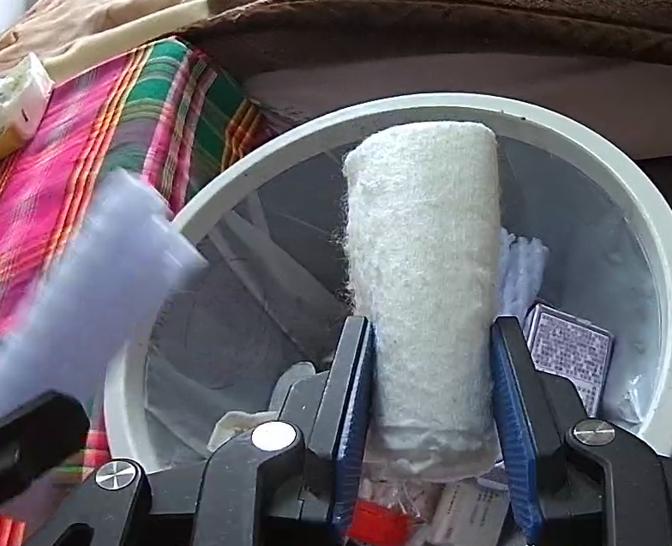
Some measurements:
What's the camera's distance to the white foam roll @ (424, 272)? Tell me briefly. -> In this image, the depth of the white foam roll @ (424, 272) is roughly 120 mm.
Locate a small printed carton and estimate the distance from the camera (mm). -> (566, 349), 191 mm
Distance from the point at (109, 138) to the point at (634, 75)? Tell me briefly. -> distance from the point at (634, 75) to the point at (109, 138) is roughly 475 mm
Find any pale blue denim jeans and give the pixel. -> I'd need a view that shows the pale blue denim jeans, and this one doesn't.
